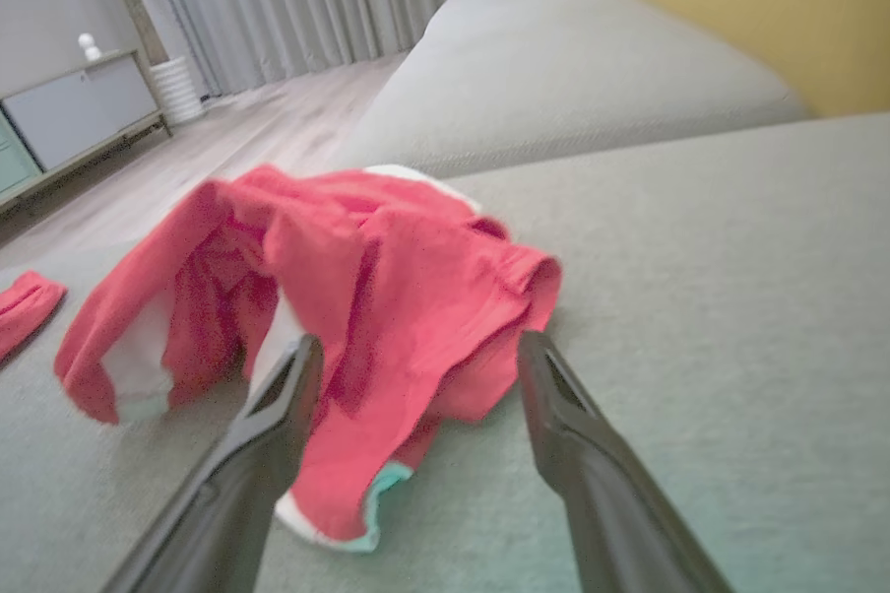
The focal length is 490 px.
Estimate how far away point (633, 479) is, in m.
0.073
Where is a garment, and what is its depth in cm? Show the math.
Location: (348, 253)
Edges: (149, 235), (475, 420)
Span in the image = sqrt((475 - 149)**2 + (420 - 235)**2) = 375 px
True span ~ 13.2 cm
Depth = focal length * true span / span in the image = 490 * 13.2 / 375 = 17.2 cm
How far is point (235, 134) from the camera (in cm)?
249.5
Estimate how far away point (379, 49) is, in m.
3.352
